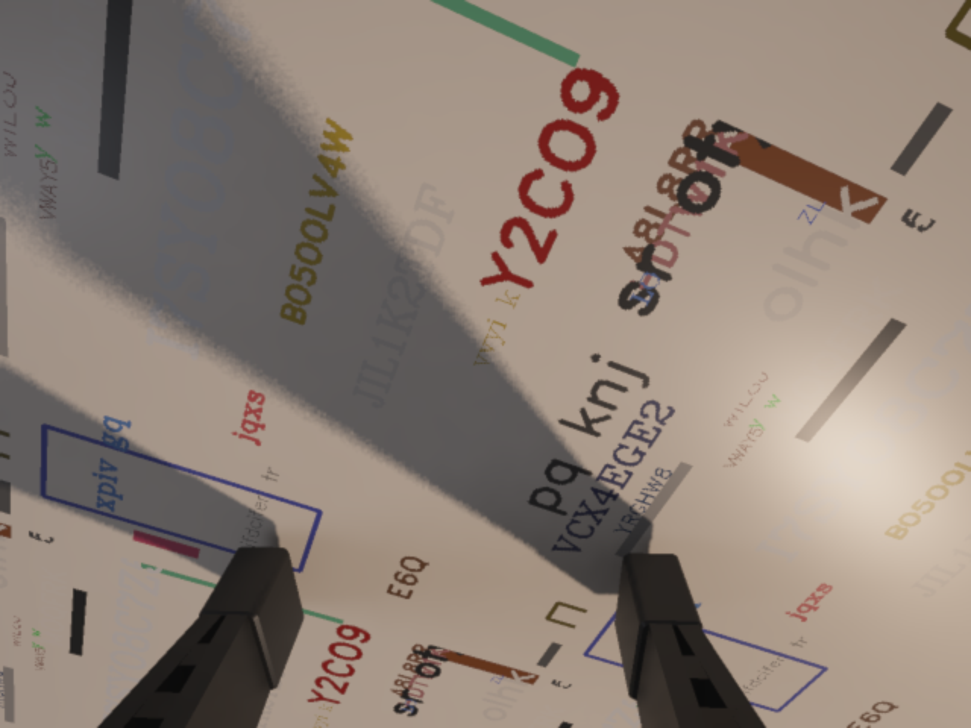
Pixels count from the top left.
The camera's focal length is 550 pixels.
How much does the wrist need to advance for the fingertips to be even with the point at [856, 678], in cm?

About 0.5cm

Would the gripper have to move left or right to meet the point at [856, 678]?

Right

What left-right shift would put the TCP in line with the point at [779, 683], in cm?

Right by 7.0cm

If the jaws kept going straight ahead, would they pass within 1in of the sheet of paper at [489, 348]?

No

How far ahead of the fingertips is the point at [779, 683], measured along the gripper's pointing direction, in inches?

About 0.2in

